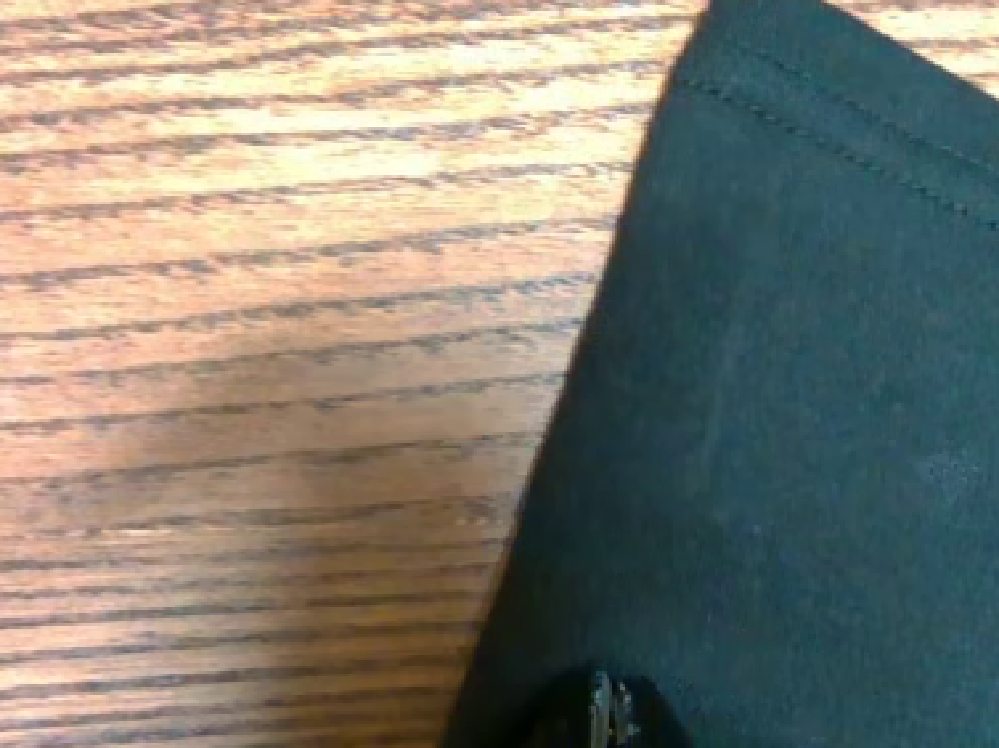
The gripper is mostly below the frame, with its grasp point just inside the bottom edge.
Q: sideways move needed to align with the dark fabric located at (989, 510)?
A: right by 51 mm
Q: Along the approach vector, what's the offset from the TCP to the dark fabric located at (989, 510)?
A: about 26 mm
